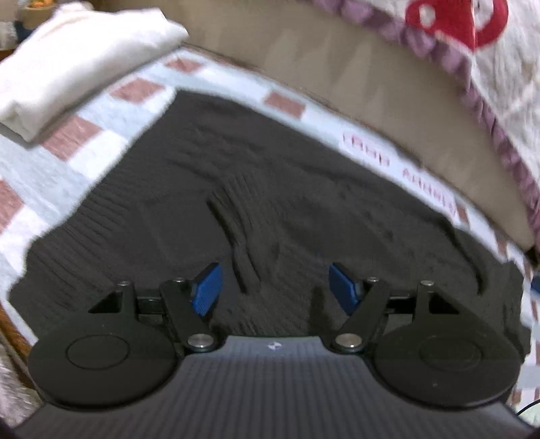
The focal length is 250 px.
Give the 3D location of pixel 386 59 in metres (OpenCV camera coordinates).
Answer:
(0.209, -0.270, 0.370)

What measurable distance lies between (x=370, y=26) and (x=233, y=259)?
434 mm

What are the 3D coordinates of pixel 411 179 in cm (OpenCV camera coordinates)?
(25.5, -5.1, 40.9)

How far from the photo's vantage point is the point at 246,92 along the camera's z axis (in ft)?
1.36

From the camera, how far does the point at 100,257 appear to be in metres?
0.16

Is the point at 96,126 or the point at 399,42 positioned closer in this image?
the point at 96,126

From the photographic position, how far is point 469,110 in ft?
1.15

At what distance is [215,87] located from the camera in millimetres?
393

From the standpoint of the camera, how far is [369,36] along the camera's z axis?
1.156 feet

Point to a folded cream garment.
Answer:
(74, 61)

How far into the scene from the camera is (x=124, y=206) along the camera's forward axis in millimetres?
195

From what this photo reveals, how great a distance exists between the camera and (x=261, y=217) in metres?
0.24

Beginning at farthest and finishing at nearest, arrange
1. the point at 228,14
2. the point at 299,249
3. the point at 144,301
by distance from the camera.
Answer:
the point at 228,14, the point at 299,249, the point at 144,301

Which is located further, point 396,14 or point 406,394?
point 396,14

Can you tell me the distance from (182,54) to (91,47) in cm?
23.3

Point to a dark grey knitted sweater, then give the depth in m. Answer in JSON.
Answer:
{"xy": [270, 203], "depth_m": 0.253}

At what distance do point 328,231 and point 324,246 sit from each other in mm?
22

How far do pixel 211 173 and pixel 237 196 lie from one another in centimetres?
3.9

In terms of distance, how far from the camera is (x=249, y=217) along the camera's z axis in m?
0.23
